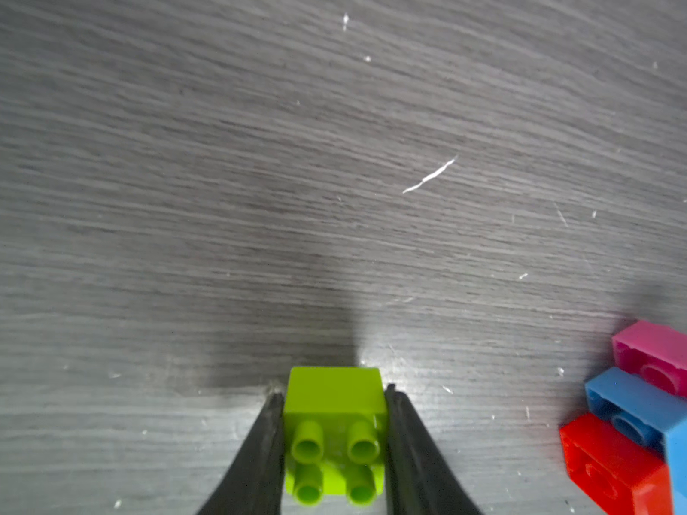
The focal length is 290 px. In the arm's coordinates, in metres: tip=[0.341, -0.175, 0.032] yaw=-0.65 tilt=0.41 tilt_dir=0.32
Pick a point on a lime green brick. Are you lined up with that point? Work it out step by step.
Lime green brick: pixel (334, 404)
Spot straight below the gripper: (329, 412)
Offset right in the picture: about -0.001 m
Offset up in the picture: about 0.010 m
Picture right, in the arm's axes = (cos(yaw), sin(yaw)) = (cos(-0.65), sin(-0.65)) = (0.796, -0.605)
Picture up, in the arm's axes = (-sin(yaw), cos(yaw)) = (0.605, 0.796)
Move = offset right * picture right + offset up * picture up = -0.001 * (0.796, -0.605) + 0.010 * (0.605, 0.796) = (0.005, 0.009) m
Goal = tip + move = (0.341, -0.175) + (0.005, 0.009) = (0.346, -0.166) m
Length of the move = sqrt(0.005^2 + 0.009^2) = 0.010 m
Lined up (within 0.02 m)? 0.010 < 0.02, so yes
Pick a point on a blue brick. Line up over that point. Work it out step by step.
Blue brick: pixel (657, 419)
Spot straight below the gripper: (329, 412)
Offset right in the picture: about 0.129 m
Offset up in the picture: about -0.016 m
Picture right, in the arm's axes = (cos(yaw), sin(yaw)) = (cos(-0.65), sin(-0.65)) = (0.796, -0.605)
Picture up, in the arm's axes = (-sin(yaw), cos(yaw)) = (0.605, 0.796)
Move = offset right * picture right + offset up * picture up = 0.129 * (0.796, -0.605) + (-0.016) * (0.605, 0.796) = (0.093, -0.091) m
Goal = tip + move = (0.341, -0.175) + (0.093, -0.091) = (0.434, -0.266) m
Length of the move = sqrt(0.093^2 + (-0.091)^2) = 0.130 m
Lined up to begin with (within 0.02 m)? 0.130 >= 0.02, so no
